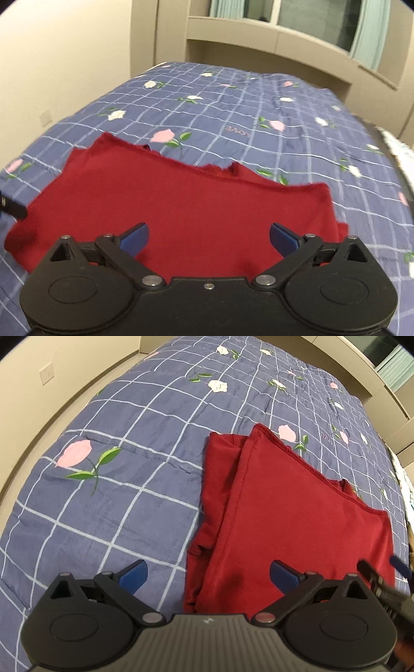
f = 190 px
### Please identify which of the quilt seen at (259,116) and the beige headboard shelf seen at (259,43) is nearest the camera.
the quilt

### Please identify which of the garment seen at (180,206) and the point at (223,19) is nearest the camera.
the garment seen at (180,206)

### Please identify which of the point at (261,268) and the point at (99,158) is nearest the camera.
the point at (261,268)

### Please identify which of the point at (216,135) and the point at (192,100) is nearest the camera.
the point at (216,135)

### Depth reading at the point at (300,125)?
19.0 inches

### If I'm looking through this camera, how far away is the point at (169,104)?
19.6 inches

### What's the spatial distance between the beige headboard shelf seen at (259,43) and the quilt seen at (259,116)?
42.2 inches

